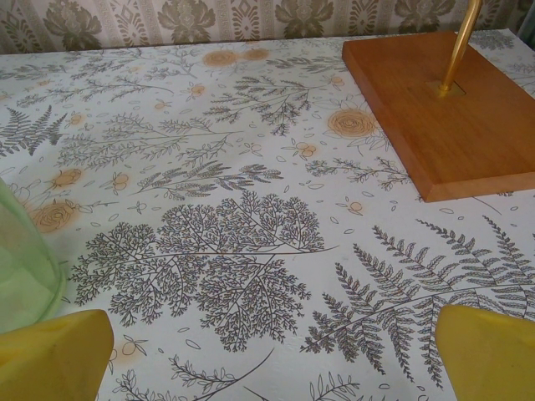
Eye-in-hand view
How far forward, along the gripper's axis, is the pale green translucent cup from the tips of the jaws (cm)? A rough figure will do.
7 cm

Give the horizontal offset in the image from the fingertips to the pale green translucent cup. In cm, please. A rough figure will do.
12 cm to the left

